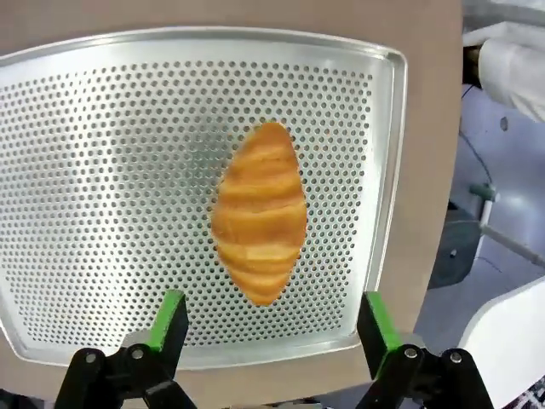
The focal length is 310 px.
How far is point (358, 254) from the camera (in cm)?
28.8
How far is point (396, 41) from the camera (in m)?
0.230
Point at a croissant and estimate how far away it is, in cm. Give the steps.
Location: (260, 209)
Opposite edges: (213, 213), (306, 213)
Size in the image = 306 − 213 = 93 px
True size ≈ 6.6 cm
Distance from the camera = focal length × true size ÷ size in the image = 310 × 6.6 ÷ 93 = 22.0 cm
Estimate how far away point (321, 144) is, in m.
0.245
